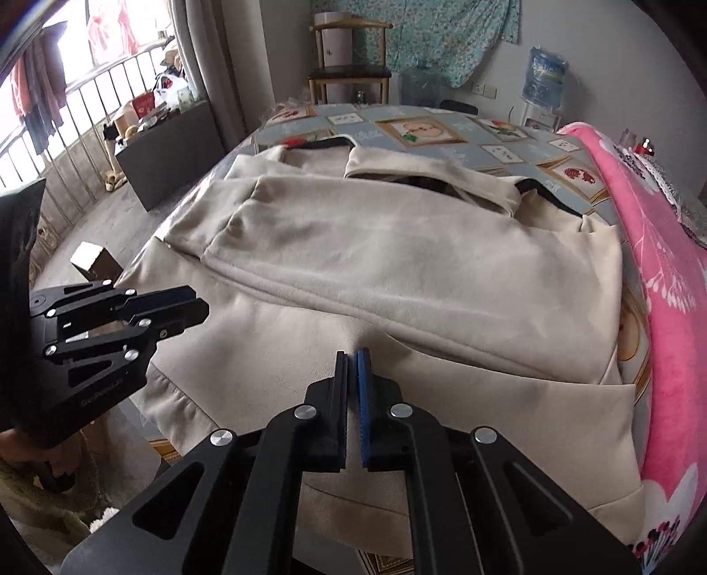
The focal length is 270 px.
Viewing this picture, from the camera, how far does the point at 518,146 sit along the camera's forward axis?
0.384 m

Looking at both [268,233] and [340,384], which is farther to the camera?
[268,233]

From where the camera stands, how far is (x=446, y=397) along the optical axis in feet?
0.436

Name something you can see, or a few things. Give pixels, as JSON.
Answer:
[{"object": "pink blanket", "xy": [663, 283]}]

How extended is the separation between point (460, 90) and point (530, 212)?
5.753 ft

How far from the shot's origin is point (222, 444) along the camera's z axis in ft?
0.203

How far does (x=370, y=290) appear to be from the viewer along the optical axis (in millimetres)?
191

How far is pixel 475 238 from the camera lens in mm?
224

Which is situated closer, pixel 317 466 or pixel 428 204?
pixel 317 466

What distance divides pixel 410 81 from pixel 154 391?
1.875m

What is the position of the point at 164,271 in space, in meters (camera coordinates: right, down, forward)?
(-0.171, -0.020, 0.208)

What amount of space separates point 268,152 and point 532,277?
1.162ft

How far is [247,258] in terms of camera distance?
0.218 meters

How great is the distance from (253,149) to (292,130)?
8.6cm

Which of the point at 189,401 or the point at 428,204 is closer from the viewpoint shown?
the point at 189,401

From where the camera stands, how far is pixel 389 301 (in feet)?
0.584

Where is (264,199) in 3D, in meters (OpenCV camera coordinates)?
(-0.091, -0.100, 0.268)

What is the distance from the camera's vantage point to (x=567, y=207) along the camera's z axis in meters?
0.249
